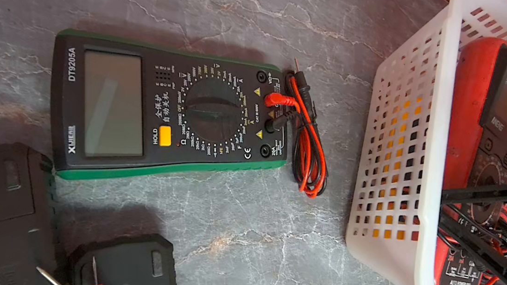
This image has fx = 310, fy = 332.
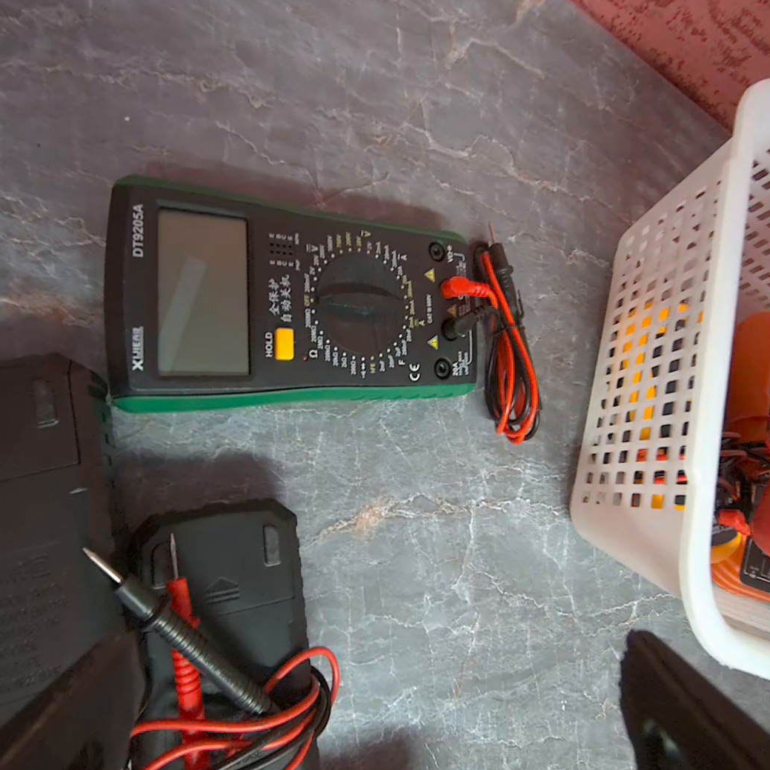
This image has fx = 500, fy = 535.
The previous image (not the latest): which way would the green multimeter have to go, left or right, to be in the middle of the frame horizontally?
Right
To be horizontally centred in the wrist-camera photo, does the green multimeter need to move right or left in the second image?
Right
